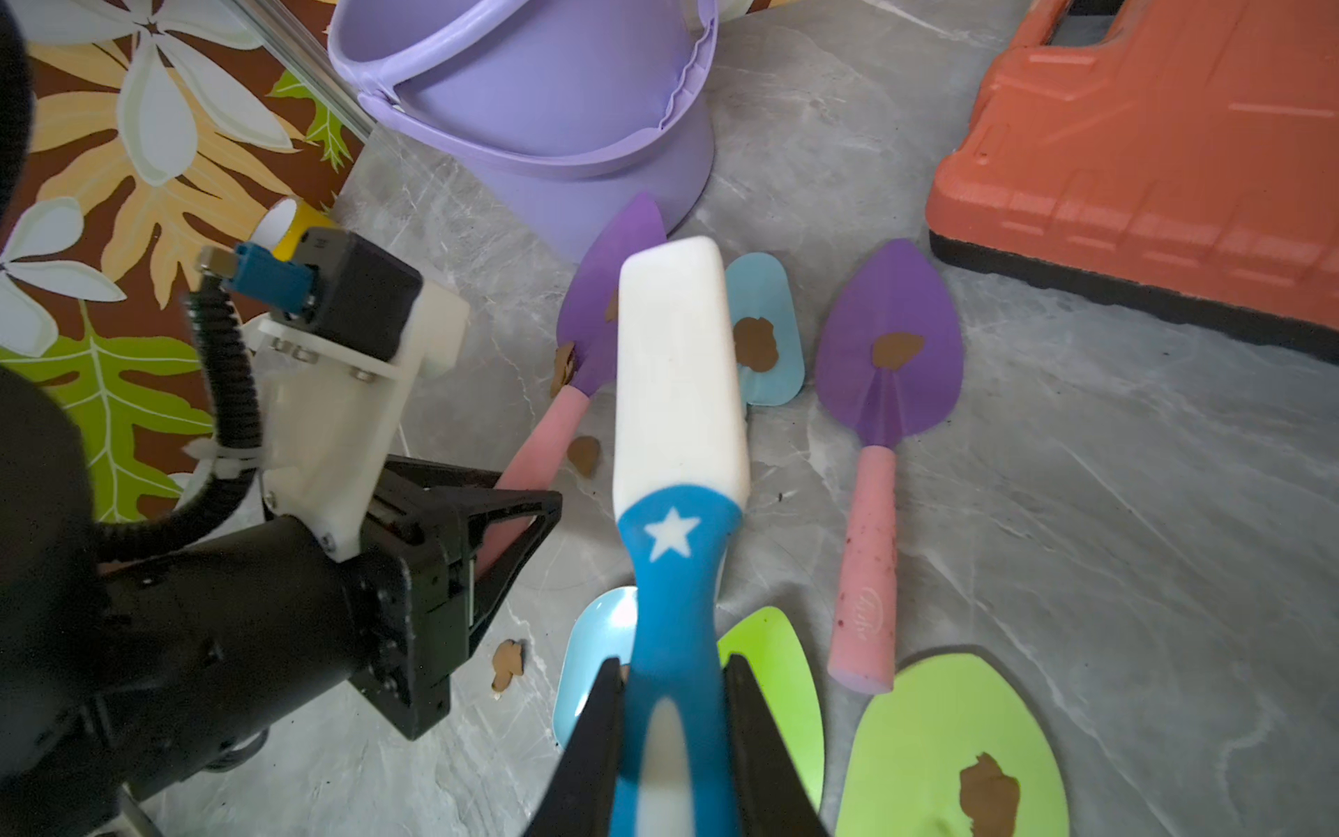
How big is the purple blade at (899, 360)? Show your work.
True span ≈ 8.2 cm
Opposite edges: (842, 293), (946, 416)
Span in the image = √((946 − 842)² + (416 − 293)²) = 161 px
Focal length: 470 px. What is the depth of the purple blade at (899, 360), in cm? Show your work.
Depth = focal length × true span ÷ span in the image = 470 × 8.2 ÷ 161 = 23.9 cm
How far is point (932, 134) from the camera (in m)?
0.302
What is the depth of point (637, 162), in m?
0.289
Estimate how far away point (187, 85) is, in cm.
52.0
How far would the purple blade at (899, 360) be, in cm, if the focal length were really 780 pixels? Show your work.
Depth = focal length × true span ÷ span in the image = 780 × 8.2 ÷ 161 = 39.7 cm
